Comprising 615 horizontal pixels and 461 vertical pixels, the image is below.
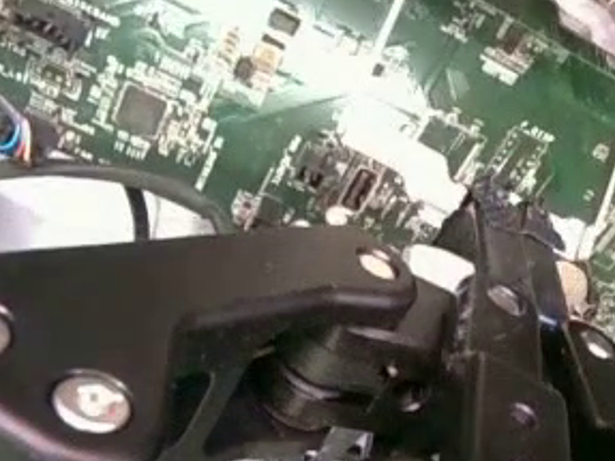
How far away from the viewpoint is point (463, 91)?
8.55 inches

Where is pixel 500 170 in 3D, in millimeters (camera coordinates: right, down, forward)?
(52, -16, 227)

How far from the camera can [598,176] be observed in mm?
223

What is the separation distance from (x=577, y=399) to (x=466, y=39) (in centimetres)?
12.4

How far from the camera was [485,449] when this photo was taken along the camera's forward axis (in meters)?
0.080

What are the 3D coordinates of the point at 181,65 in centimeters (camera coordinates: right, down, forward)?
(-3.1, -4.1, 22.5)

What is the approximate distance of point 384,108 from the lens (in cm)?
22.3

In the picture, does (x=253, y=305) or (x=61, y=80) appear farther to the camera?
(x=61, y=80)

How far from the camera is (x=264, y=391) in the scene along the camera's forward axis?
0.110 meters

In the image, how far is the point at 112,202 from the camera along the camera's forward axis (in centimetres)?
26.2

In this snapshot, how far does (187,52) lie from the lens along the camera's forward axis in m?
0.223

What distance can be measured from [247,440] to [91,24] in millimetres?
148

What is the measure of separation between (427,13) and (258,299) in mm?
132

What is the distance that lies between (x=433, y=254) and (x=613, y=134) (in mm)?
104

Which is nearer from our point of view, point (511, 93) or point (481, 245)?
point (481, 245)

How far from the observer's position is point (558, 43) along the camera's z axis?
0.208 m

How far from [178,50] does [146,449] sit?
165 mm

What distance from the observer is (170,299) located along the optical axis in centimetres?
9.0

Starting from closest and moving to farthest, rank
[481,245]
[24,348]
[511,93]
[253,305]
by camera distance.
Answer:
1. [24,348]
2. [253,305]
3. [481,245]
4. [511,93]

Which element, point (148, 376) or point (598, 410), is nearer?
point (148, 376)

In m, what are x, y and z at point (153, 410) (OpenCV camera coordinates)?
(-0.013, 0.015, 0.074)

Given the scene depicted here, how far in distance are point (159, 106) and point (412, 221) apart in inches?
2.90

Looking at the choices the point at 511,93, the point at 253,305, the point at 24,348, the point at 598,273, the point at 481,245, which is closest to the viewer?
the point at 24,348
